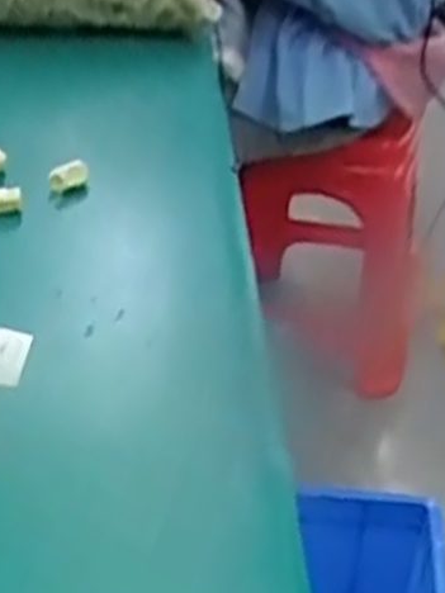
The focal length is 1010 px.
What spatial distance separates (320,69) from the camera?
1.47 m

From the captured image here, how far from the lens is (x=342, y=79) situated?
4.872 ft

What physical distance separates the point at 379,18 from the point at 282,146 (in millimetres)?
228

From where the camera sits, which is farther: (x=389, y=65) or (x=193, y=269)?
(x=389, y=65)

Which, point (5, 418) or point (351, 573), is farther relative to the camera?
point (351, 573)

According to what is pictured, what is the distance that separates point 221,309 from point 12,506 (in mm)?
174

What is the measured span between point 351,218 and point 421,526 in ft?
2.40

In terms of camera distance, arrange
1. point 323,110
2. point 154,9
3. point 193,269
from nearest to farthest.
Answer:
point 193,269
point 154,9
point 323,110

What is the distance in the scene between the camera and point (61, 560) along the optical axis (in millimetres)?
437

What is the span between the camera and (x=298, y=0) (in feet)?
4.65

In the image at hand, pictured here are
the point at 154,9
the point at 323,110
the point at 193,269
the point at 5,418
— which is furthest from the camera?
the point at 323,110

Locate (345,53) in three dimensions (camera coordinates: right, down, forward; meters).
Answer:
(0.169, -0.328, 1.473)

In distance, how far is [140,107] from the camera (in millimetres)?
782

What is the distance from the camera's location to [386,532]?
116.4 cm

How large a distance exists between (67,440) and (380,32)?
1.13 metres

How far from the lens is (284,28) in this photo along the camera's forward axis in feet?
4.72

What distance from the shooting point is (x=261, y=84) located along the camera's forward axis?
1.48m

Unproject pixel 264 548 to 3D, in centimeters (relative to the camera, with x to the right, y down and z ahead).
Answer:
(1.8, 10.6, 41.5)

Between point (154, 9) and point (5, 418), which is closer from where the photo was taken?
point (5, 418)

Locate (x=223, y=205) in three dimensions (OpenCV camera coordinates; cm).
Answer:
(0.1, -5.4, 64.4)

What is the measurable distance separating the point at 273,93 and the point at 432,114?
0.23 metres

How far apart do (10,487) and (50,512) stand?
2.1cm

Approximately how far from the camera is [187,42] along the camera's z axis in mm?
894
